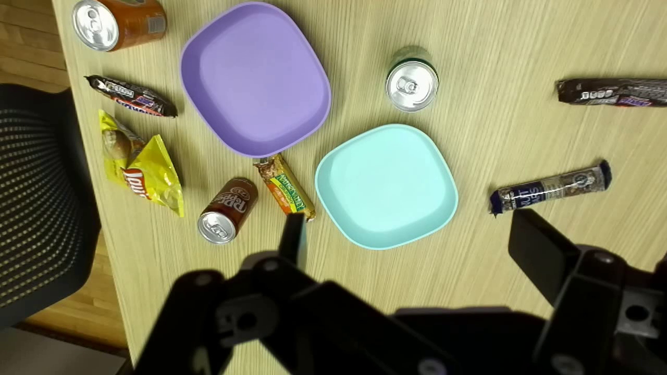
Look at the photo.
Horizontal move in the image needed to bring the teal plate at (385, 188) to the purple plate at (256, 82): left.
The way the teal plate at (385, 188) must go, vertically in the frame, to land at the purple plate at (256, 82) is up.
